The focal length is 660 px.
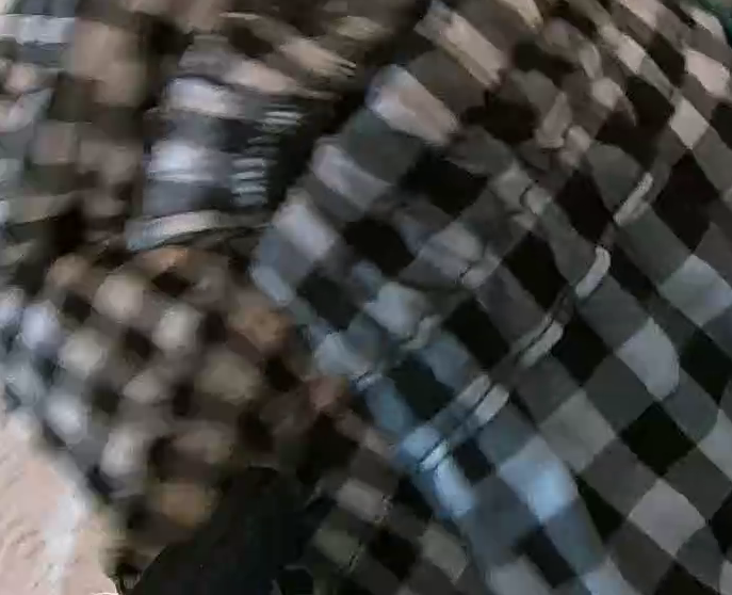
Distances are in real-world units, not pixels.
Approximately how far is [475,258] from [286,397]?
0.05 meters

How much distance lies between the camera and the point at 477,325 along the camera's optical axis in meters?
0.10

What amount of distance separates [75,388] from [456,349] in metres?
0.08

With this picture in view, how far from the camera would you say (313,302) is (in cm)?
11.3

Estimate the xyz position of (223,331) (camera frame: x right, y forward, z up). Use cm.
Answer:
(-2.8, 12.5, -0.6)

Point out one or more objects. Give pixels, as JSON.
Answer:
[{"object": "black-and-white checked garment", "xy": [535, 236]}]

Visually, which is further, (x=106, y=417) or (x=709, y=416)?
(x=106, y=417)

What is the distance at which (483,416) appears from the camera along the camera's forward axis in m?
0.10

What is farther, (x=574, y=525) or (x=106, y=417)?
(x=106, y=417)

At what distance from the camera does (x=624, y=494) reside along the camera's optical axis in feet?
0.31

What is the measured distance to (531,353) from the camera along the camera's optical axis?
104 millimetres

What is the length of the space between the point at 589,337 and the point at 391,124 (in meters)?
0.05

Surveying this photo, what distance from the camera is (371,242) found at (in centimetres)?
10.9

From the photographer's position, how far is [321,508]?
11.9 centimetres

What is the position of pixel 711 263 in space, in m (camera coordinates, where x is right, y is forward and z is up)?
(0.057, 0.099, 0.006)

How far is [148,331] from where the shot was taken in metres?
0.13

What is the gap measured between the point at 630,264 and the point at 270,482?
0.07 meters
